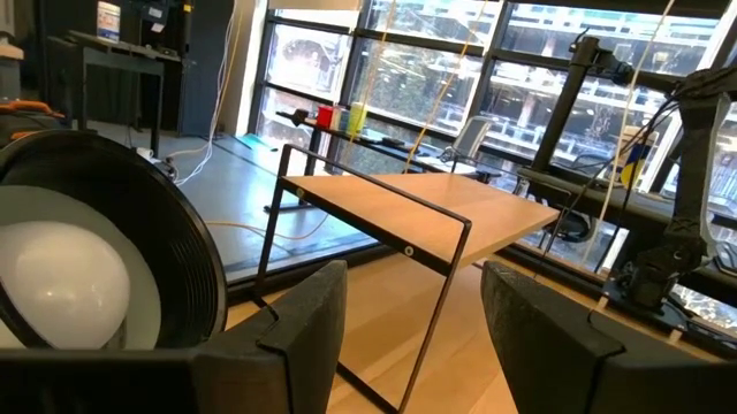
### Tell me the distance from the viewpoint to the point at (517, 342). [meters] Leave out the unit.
0.08

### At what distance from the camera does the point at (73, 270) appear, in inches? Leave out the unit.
5

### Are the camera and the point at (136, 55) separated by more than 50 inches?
Yes

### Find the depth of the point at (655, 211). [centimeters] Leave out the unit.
88

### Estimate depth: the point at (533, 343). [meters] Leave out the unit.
0.08

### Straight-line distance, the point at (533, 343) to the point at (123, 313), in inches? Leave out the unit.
6

